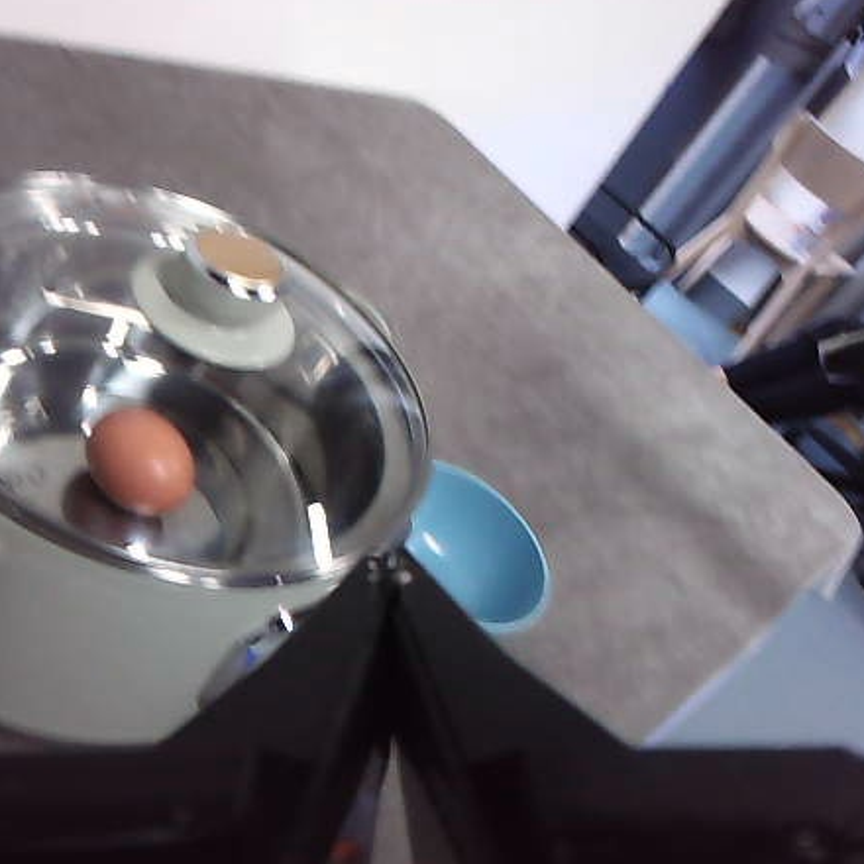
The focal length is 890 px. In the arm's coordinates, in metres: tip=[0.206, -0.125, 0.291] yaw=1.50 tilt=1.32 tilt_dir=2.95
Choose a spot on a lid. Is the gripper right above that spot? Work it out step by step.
Lid: pixel (48, 303)
Where the gripper would land: below the picture
Offset right in the picture ≈ -0.098 m
Offset up in the picture ≈ 0.290 m
Picture right, in the arm's axes = (cos(yaw), sin(yaw)) = (cos(1.50), sin(1.50)) = (0.071, 0.997)
Picture up, in the arm's axes = (-sin(yaw), cos(yaw)) = (-0.997, 0.071)
Move = offset right · picture right + offset up · picture up = -0.098 · (0.071, 0.997) + 0.290 · (-0.997, 0.071) = (-0.296, -0.077) m
Target = tip + move = (0.206, -0.125) + (-0.296, -0.077) = (-0.090, -0.202) m
Distance to move = √((-0.296)² + (-0.077)²) = 0.306 m
Lined up (within 0.02 m)? 0.306 ≥ 0.02, so no
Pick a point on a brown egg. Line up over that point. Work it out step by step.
Brown egg: pixel (140, 456)
Where the gripper would land: below the picture
Offset right in the picture ≈ -0.032 m
Offset up in the picture ≈ 0.218 m
Picture right, in the arm's axes = (cos(yaw), sin(yaw)) = (cos(1.50), sin(1.50)) = (0.071, 0.997)
Picture up, in the arm's axes = (-sin(yaw), cos(yaw)) = (-0.997, 0.071)
Move = offset right · picture right + offset up · picture up = -0.032 · (0.071, 0.997) + 0.218 · (-0.997, 0.071) = (-0.220, -0.016) m
Target = tip + move = (0.206, -0.125) + (-0.220, -0.016) = (-0.014, -0.141) m
Distance to move = √((-0.220)² + (-0.016)²) = 0.221 m
Lined up to begin with (within 0.02 m)? 0.221 ≥ 0.02, so no
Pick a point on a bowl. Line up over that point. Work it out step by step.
Bowl: pixel (472, 539)
Where the gripper would land: below the picture
Offset right in the picture ≈ 0.179 m
Offset up in the picture ≈ 0.308 m
Picture right, in the arm's axes = (cos(yaw), sin(yaw)) = (cos(1.50), sin(1.50)) = (0.071, 0.997)
Picture up, in the arm's axes = (-sin(yaw), cos(yaw)) = (-0.997, 0.071)
Move = offset right · picture right + offset up · picture up = 0.179 · (0.071, 0.997) + 0.308 · (-0.997, 0.071) = (-0.294, 0.200) m
Target = tip + move = (0.206, -0.125) + (-0.294, 0.200) = (-0.088, 0.075) m
Distance to move = √((-0.294)² + 0.200²) = 0.356 m
Lined up to begin with (within 0.02 m)? 0.356 ≥ 0.02, so no
